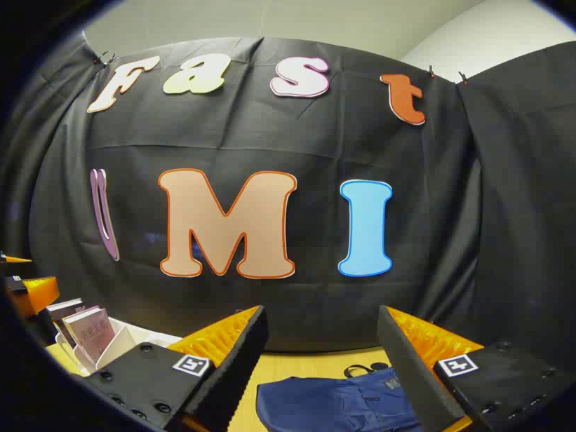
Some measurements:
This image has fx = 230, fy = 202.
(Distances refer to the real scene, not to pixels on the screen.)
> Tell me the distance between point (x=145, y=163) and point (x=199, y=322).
21.7 in.
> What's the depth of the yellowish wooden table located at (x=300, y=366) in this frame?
20.4 in.
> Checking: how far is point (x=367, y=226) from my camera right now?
22.0 in.
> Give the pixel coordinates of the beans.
Beans not visible.
